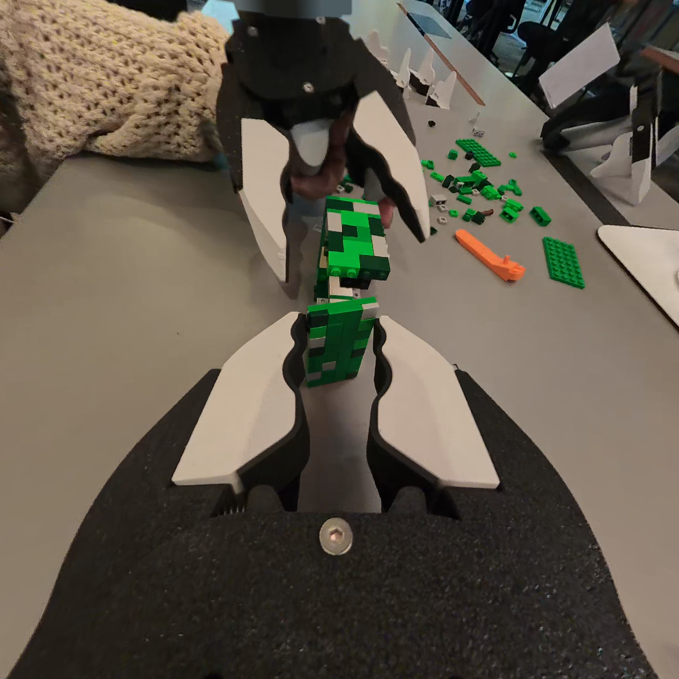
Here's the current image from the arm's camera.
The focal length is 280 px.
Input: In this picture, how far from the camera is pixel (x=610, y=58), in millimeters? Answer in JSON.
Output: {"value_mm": 2161}
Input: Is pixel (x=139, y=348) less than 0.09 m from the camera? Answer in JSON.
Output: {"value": false}
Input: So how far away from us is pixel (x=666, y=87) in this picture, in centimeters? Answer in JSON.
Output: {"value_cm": 134.2}
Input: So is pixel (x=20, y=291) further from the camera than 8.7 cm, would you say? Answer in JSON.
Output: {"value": true}
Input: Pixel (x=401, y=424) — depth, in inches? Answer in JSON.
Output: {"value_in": 2.9}
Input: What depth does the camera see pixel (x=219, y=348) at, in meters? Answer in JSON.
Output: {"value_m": 0.176}
